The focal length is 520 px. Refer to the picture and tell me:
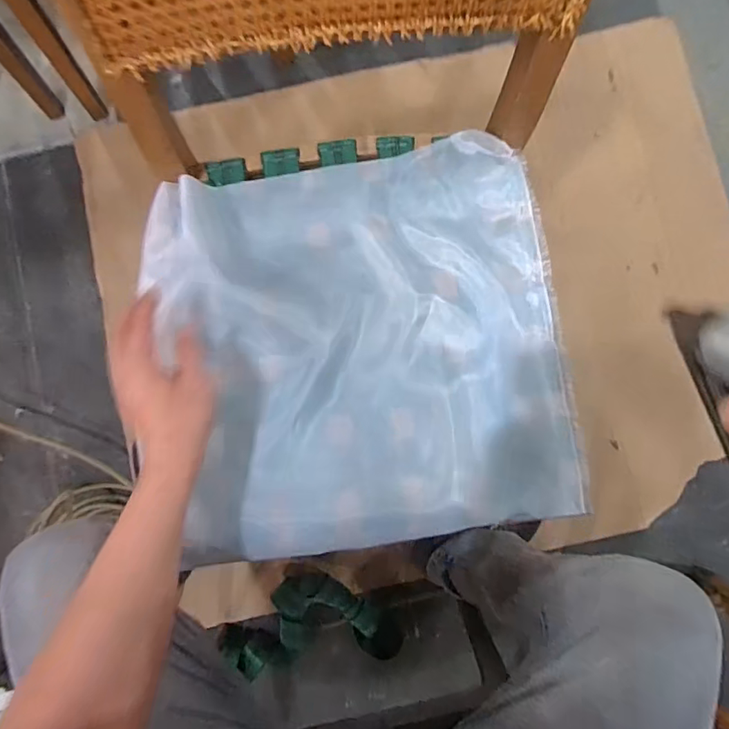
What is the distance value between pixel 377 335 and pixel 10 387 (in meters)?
0.827

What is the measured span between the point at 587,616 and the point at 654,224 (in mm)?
824

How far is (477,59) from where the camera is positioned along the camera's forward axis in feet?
3.417

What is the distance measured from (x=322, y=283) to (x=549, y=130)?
0.742m

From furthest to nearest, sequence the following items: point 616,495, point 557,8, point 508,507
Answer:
point 616,495 → point 508,507 → point 557,8

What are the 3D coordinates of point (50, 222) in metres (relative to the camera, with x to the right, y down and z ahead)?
(-0.637, -0.287, 1.022)

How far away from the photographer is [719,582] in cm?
93.2

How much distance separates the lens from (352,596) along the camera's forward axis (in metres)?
0.922

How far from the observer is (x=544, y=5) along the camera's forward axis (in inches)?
17.21

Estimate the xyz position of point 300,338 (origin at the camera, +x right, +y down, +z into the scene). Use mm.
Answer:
(-73, -29, 583)

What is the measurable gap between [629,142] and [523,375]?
0.740 meters

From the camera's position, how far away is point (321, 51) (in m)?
1.074

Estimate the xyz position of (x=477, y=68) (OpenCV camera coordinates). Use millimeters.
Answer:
(227, -602, 1048)

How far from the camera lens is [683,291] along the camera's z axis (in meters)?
1.006

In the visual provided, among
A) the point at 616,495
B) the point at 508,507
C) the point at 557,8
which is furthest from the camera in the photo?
the point at 616,495

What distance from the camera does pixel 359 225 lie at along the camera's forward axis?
599mm

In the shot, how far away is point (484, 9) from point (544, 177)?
69.2cm

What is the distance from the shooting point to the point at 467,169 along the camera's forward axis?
2.010ft

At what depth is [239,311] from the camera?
22.66 inches

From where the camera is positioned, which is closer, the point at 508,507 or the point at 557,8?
the point at 557,8

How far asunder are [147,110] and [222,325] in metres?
0.228

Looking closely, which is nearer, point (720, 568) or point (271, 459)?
point (271, 459)

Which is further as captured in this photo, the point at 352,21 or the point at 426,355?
the point at 426,355
